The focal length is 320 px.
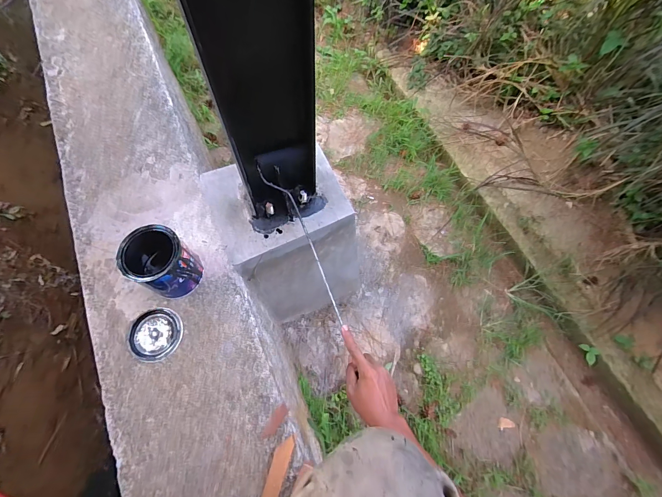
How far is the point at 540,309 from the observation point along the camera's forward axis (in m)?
1.27

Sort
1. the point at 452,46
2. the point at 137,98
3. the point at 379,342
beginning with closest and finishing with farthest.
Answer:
the point at 137,98 < the point at 379,342 < the point at 452,46

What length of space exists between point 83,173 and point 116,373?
1.627 feet

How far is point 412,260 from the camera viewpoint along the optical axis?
54.77 inches

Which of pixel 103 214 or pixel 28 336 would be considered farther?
pixel 28 336

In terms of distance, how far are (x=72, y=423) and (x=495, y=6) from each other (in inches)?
98.18

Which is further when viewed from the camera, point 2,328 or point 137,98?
point 2,328

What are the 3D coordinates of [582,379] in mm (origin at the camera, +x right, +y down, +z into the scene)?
(1068, 556, 1358)

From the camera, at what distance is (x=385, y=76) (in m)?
1.85

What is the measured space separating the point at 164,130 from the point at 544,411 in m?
1.57

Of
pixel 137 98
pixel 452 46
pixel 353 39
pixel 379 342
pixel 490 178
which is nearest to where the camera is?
pixel 137 98

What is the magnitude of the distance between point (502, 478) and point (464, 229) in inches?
36.94

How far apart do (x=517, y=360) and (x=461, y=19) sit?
167.5 cm

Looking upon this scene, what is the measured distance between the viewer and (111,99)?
882 mm

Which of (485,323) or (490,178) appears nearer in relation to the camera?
(485,323)

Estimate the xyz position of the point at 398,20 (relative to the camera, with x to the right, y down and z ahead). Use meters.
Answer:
(0.384, -1.301, 1.826)

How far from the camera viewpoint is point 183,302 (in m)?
0.66

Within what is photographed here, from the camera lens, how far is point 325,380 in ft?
3.83

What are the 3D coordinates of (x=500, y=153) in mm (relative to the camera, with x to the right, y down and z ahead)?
(839, -470, 1582)

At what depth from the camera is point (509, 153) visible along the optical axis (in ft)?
5.15

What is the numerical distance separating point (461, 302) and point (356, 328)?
0.46 m

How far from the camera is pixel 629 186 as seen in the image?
136.9 centimetres

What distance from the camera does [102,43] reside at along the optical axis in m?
0.98
